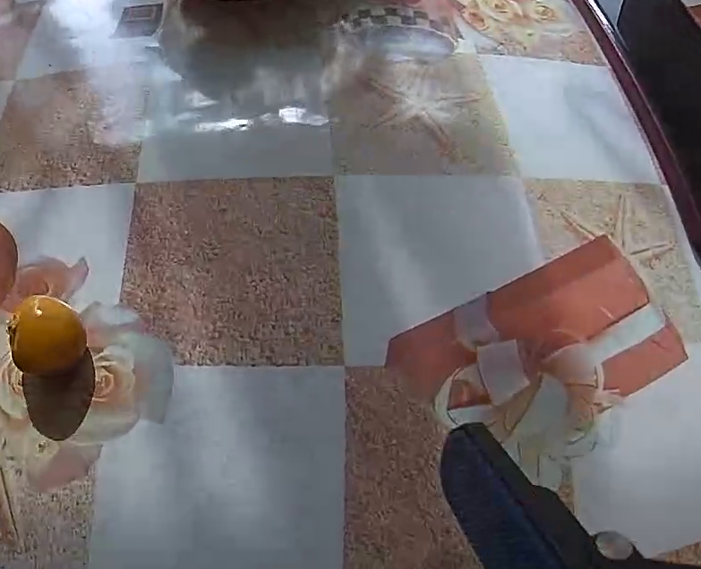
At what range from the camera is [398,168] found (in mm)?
182

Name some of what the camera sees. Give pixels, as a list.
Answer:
- dark phone (688, 119)

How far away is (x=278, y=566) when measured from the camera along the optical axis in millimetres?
126

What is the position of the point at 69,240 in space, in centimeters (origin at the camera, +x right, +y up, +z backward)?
(-9.0, 1.4, -16.1)

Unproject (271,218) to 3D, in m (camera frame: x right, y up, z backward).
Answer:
(-0.024, 0.021, -0.170)

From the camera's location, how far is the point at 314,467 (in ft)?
0.454

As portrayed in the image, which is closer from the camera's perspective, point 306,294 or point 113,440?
point 113,440

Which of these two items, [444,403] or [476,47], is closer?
[444,403]

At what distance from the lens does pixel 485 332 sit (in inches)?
6.26

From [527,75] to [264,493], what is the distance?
0.185m

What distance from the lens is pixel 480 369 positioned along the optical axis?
154 mm

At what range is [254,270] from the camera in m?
0.161

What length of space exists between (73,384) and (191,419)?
0.037 metres

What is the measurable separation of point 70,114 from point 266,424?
0.140m

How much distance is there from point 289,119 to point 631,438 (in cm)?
15.6

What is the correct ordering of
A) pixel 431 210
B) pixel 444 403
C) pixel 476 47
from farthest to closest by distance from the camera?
1. pixel 476 47
2. pixel 431 210
3. pixel 444 403

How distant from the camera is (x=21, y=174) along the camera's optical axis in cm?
17.1

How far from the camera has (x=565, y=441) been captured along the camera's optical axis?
14.7cm
